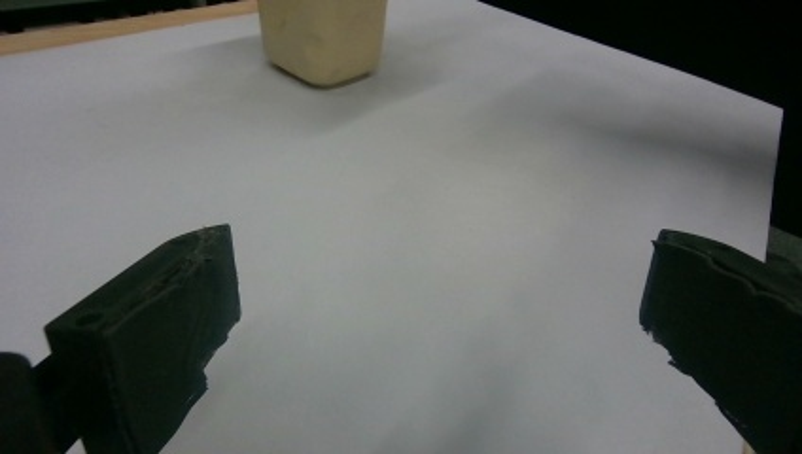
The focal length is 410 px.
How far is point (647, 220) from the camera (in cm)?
26.6
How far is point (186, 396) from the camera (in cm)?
7.0
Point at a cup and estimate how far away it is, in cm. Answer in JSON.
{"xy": [322, 44], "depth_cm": 30.7}
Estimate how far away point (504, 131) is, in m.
0.326
